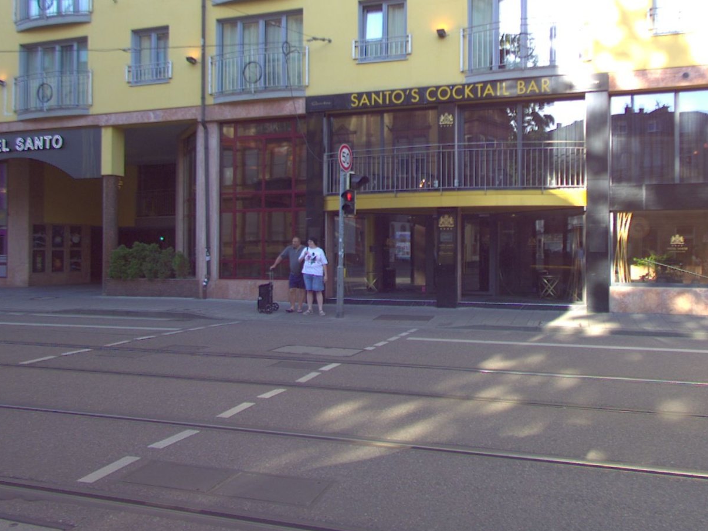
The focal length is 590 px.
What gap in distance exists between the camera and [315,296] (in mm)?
13486

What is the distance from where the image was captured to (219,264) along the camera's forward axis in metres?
16.7

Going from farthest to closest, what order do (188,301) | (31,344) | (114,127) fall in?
(114,127) → (188,301) → (31,344)

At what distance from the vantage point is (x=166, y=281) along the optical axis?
1719 cm

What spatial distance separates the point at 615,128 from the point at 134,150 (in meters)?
17.2

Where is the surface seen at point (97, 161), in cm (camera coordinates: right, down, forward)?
(-757, -303, 1794)

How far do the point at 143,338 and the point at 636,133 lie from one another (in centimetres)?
1112

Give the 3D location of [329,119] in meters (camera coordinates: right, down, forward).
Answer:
(-0.63, -3.76, 15.47)

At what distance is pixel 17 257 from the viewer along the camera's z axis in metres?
23.0

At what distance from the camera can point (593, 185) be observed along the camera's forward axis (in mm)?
12711

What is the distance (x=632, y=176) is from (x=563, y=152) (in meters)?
1.63

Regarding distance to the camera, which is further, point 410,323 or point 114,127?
point 114,127

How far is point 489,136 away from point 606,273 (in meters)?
4.20

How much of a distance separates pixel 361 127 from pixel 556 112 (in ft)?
16.3

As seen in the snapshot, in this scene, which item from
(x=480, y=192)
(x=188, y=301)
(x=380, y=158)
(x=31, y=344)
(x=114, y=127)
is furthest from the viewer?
(x=114, y=127)

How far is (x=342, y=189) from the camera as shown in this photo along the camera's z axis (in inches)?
517

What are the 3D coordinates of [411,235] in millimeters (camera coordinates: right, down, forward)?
(2400, -1195, 24011)

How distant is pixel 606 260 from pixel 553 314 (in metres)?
1.74

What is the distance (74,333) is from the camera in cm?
1100

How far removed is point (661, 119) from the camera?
41.5ft

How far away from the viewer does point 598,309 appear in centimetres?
1272

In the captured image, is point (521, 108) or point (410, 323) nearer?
point (410, 323)

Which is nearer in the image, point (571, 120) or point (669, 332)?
point (669, 332)
